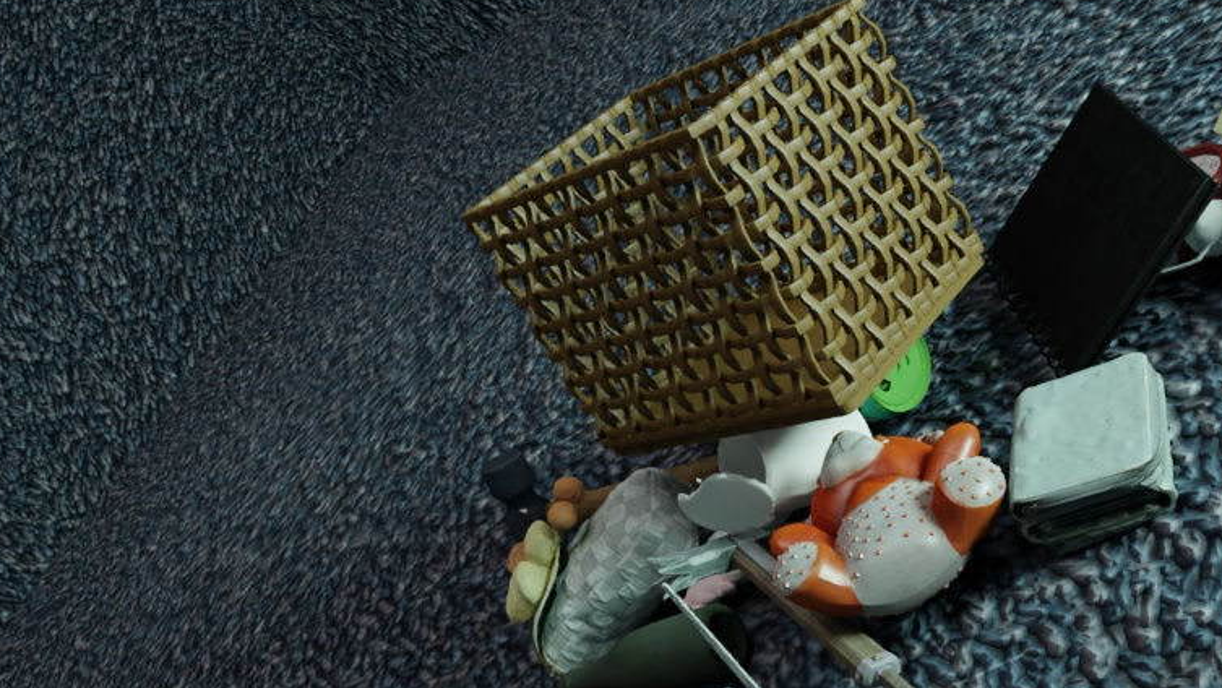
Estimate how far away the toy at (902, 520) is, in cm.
100.5
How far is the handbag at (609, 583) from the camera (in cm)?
119.0
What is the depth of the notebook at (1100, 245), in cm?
109.7
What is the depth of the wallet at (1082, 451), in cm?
94.9
